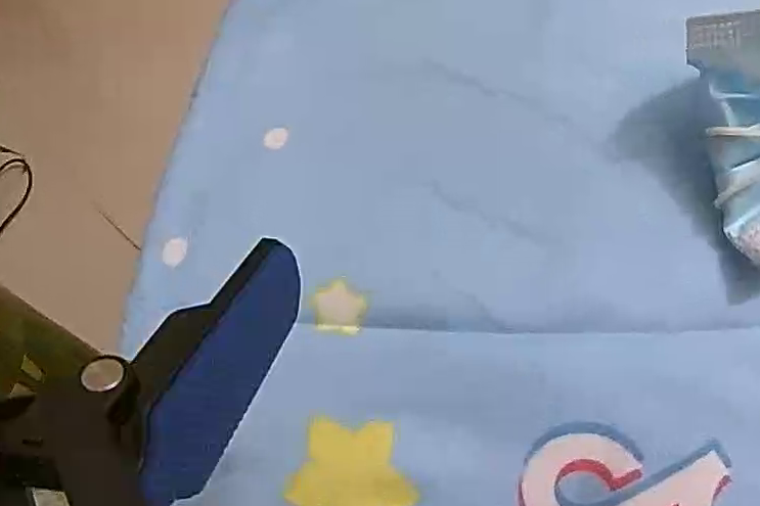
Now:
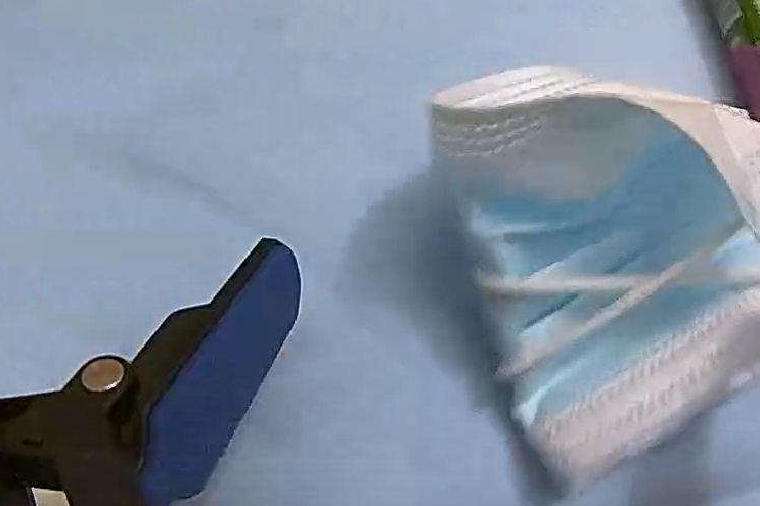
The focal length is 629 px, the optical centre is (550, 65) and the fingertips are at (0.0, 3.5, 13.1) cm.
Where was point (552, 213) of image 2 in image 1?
[756, 87]
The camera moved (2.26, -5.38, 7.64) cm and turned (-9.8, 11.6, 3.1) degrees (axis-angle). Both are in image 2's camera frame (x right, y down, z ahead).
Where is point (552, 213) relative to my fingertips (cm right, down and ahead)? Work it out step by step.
Match in image 1: (756, 87)
Lens distortion: small
Without the rotation = (756, 87) rotated by (9.8, -11.6, -3.1) degrees = (621, -28)
Parallax in y = -28 − 213 = -241 px
Pixels from centre = -28 − 65 = -93 px
Depth = (focal length × move down − pixels from centre × move ahead) / parallax = (629 × (-5.38) − (-93) × 7.64) / (-241) = (-3384.02 − (-710.52)) / (-241) = -2673.5 / (-241) = 11.1 cm
Right of the camera = (x − centre x) × depth / focal length = (552 − 550) × 11.1 / 629 = 0.0 cm
Down from the camera = (y − centre y) × depth / focal length = (213 − 65) × 11.1 / 629 = 2.6 cm
From the fingertips = (right, down, depth) − fingertips = (0.0, 2.6, 11.1) − (0.0, 3.5, 13.1) = (0.0, -0.9, -2.0) cm
Between the fingers? maybe
